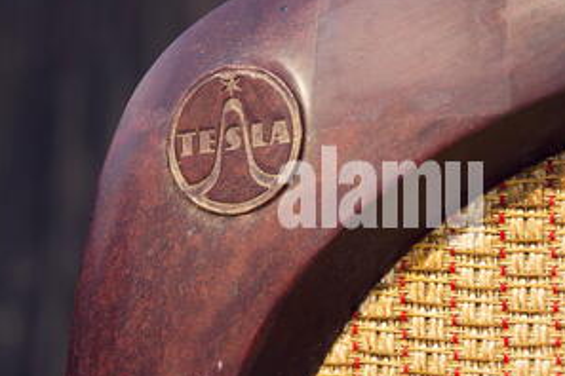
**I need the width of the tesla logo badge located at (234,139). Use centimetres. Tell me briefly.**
It measures about 2.2 cm.

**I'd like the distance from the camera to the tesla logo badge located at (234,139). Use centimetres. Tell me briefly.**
The tesla logo badge located at (234,139) sits about 20.7 cm away.

